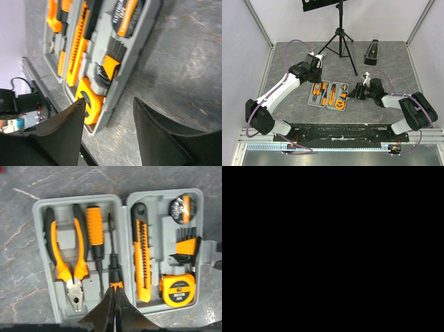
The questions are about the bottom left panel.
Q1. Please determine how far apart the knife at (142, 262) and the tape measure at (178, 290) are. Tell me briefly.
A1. I get 8.3 cm.

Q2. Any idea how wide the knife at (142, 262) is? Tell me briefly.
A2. Something like 2.3 cm.

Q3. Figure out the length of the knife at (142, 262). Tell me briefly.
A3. 16.0 cm.

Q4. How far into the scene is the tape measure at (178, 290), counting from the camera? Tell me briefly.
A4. The tape measure at (178, 290) sits about 31.2 cm away.

